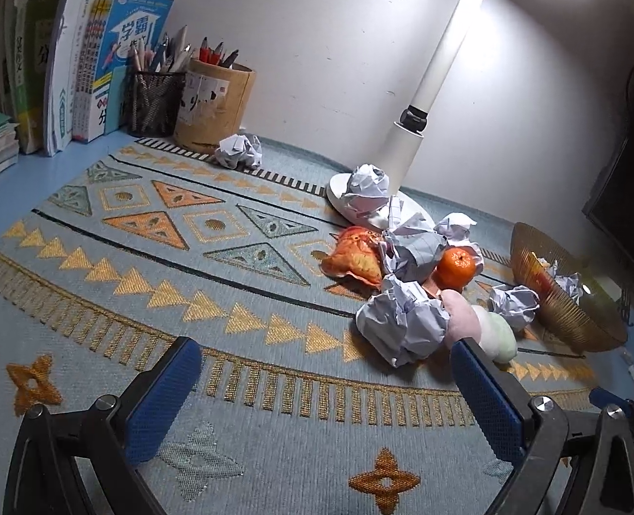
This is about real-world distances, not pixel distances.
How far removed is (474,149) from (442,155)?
6.2 centimetres

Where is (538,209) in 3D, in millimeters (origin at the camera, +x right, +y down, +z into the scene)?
(449, -97, 479)

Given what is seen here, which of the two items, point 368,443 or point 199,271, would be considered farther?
point 199,271

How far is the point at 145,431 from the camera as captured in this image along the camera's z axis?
2.50 inches

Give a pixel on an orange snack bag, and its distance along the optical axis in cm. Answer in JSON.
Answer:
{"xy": [356, 258], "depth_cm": 25.2}

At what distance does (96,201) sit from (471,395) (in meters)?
0.309

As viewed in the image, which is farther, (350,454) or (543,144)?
(543,144)

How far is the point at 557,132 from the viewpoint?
38.3cm

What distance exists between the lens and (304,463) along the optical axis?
0.128 m

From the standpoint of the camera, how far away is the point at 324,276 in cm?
25.4

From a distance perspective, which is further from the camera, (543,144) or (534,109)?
(543,144)

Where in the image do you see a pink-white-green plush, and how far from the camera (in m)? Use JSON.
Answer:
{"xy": [497, 334], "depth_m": 0.218}

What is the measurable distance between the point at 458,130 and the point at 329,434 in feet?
1.514

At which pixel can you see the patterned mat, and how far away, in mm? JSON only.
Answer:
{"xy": [182, 268], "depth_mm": 204}

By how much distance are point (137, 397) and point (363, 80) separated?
1.476 feet

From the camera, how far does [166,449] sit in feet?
0.356

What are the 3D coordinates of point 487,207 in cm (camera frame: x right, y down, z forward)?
(31.8, -9.2, 48.8)

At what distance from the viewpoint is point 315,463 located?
130 millimetres

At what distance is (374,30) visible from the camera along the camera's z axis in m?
0.332

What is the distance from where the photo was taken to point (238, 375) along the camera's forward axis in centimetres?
15.7

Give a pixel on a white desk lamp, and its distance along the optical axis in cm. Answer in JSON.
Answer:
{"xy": [429, 88], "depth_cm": 32.0}
